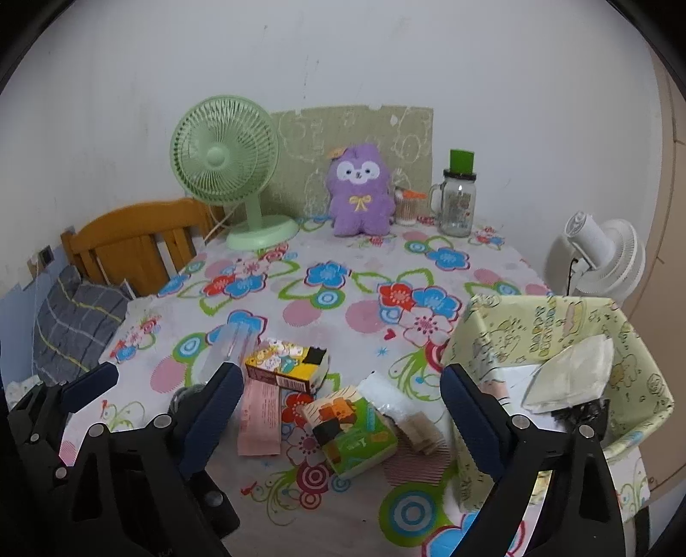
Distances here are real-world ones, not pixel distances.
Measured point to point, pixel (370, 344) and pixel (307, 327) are 8.3 cm apart.
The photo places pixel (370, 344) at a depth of 29.9 cm.
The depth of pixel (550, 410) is 17.0 cm.
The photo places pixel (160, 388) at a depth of 24.7 cm.
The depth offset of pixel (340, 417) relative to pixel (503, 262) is -23.2 cm.
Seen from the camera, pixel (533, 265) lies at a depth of 69.4 cm.
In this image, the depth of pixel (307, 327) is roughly 32.8 cm.
